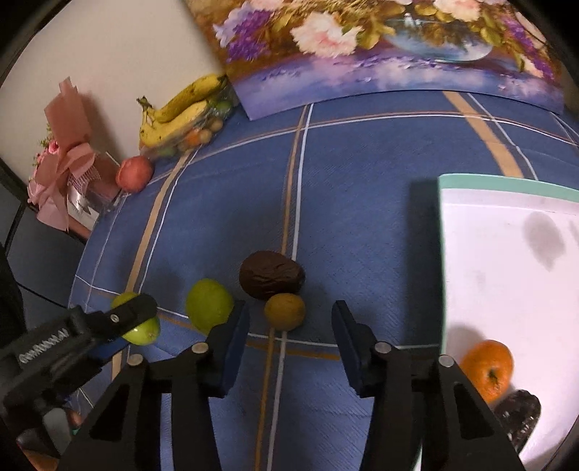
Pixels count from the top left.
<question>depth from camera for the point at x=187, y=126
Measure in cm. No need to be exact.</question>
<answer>around 29 centimetres</answer>
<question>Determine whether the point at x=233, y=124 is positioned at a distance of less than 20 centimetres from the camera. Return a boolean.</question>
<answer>false</answer>
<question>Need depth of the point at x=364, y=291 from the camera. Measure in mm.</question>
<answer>around 137 millimetres</answer>
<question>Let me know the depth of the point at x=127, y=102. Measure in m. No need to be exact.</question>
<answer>around 0.33 metres</answer>
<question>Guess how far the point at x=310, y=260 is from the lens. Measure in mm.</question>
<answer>around 162 millimetres</answer>
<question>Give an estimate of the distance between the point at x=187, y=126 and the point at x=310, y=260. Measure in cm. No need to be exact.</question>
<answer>around 30 centimetres</answer>
